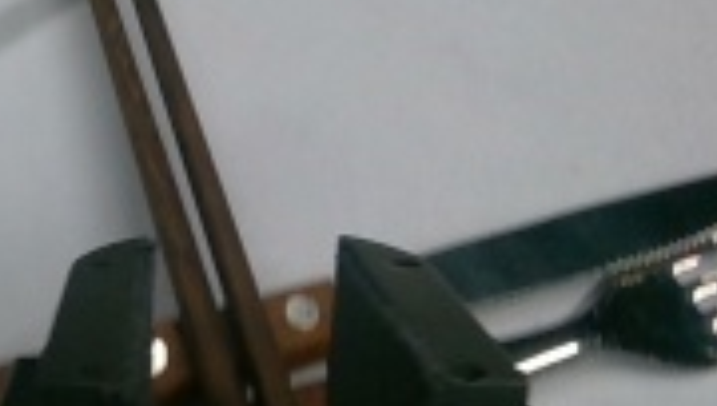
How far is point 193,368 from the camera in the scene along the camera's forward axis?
0.14 meters

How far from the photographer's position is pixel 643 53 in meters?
0.23

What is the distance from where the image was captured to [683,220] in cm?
19.2

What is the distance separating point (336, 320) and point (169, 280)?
52 millimetres

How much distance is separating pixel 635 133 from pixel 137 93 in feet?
0.36

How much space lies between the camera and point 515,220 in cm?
18.6

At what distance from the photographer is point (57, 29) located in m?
0.18

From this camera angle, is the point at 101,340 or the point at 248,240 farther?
the point at 248,240

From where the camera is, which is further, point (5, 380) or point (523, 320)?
point (523, 320)

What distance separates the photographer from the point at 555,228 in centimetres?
18.0

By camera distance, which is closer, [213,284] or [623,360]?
[213,284]

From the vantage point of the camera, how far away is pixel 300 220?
0.17 metres

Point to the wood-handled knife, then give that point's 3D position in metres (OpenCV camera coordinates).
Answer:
[599, 228], at (0.046, 0.005, 0.183)

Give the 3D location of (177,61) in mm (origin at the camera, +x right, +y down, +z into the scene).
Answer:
(-39, -30, 183)

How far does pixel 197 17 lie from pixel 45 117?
0.150 feet

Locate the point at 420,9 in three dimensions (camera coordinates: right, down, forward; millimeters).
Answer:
(13, -46, 218)

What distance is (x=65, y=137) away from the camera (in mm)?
167
